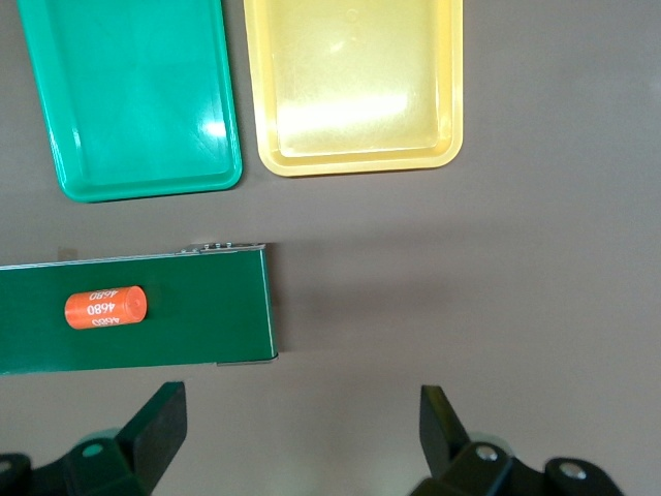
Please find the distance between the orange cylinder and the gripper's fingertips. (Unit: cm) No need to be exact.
42
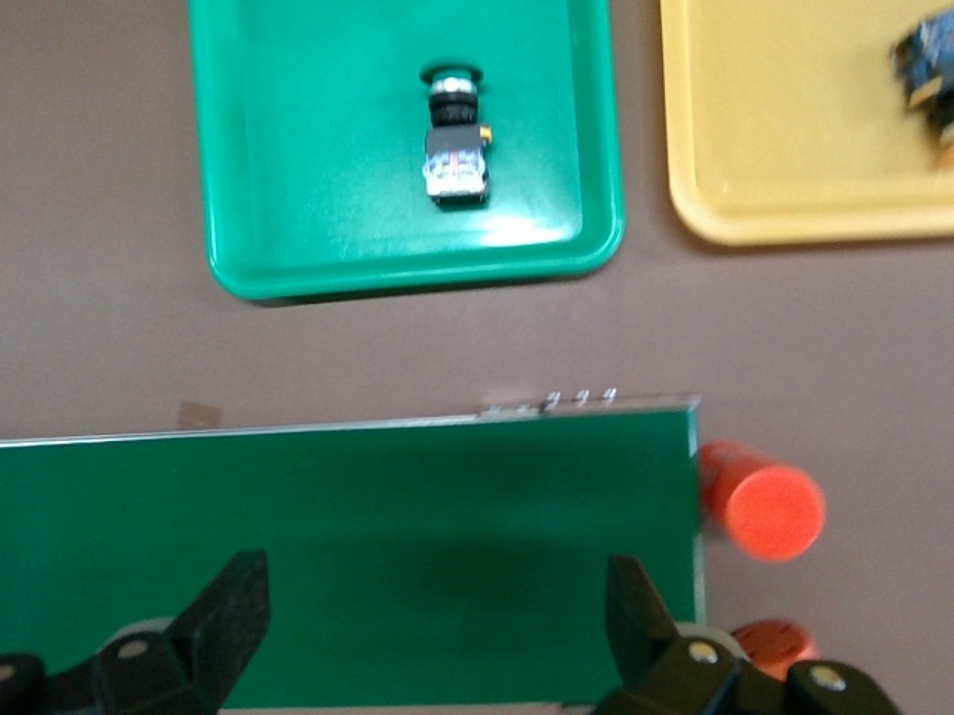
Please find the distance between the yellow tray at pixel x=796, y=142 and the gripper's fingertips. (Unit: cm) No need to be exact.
33
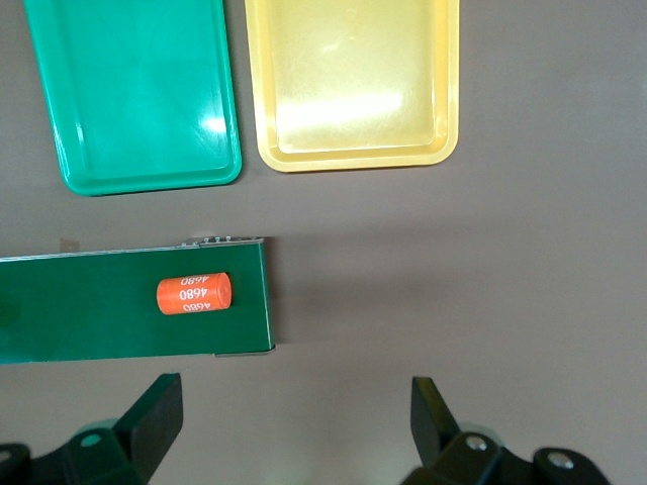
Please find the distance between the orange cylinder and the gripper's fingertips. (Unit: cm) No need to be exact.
36
